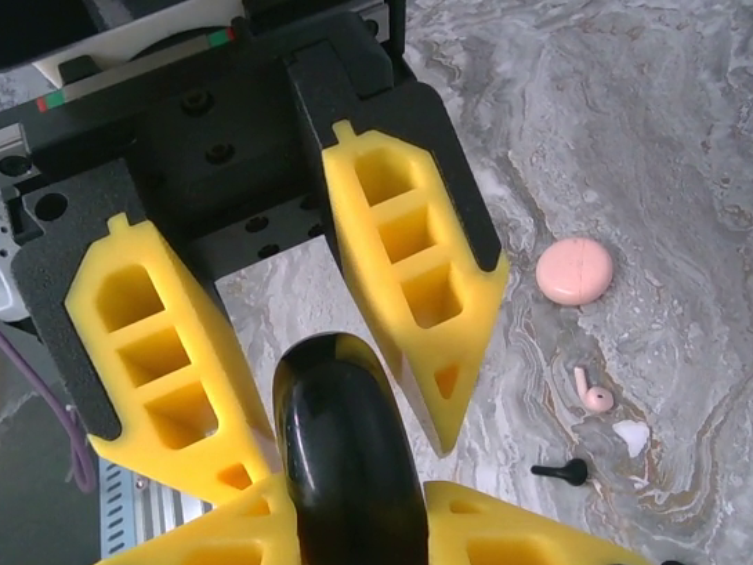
How wide is the pink disc at (574, 271) from the gripper's point of view? Reply in plain English. The pink disc at (574, 271) measures 4.9 cm across.
If I'm looking through this camera, how far away is the pink disc at (574, 271)? Reply in plain English. The range from the camera to the pink disc at (574, 271) is 36.1 cm.
